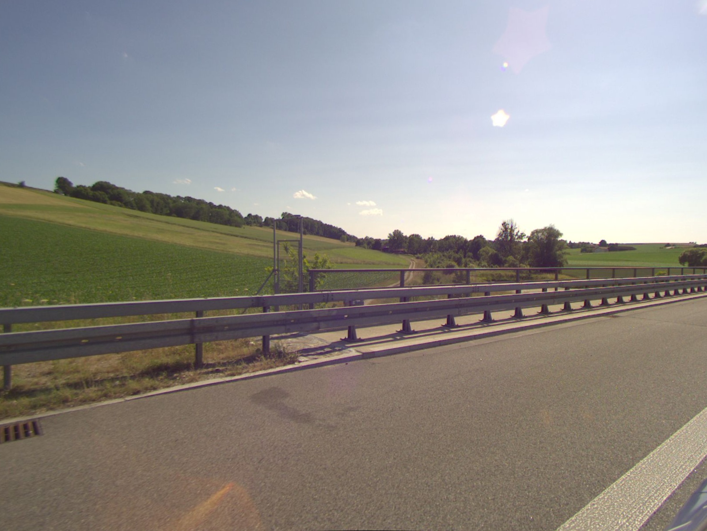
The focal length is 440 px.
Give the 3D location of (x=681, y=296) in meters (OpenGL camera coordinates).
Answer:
(13.42, -1.23, -17.45)

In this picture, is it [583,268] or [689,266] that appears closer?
[583,268]

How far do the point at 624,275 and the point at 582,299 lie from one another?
706 cm

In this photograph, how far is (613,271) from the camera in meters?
16.9

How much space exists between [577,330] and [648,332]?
4.77 feet

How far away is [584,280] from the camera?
12.9 meters

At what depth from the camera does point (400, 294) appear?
8.14m

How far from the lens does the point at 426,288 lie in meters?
8.60

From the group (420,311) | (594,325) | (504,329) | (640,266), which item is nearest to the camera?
(420,311)

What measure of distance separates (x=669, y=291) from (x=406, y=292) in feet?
52.9

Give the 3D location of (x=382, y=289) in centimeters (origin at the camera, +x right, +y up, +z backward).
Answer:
(62, -48, -928)

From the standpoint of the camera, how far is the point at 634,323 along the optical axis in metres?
10.6

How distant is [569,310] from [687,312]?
12.6 feet

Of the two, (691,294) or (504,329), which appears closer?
(504,329)

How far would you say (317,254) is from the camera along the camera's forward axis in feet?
46.5

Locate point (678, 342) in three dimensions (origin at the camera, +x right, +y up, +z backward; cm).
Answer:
(607, -137, -796)

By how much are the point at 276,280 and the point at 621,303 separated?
462 inches

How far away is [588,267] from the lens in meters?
15.5

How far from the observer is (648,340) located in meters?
8.20

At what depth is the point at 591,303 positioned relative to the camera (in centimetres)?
1334

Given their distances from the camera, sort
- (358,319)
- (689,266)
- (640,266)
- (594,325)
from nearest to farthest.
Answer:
(358,319), (594,325), (640,266), (689,266)

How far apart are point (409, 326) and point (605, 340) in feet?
12.2

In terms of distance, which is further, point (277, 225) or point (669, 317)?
point (669, 317)
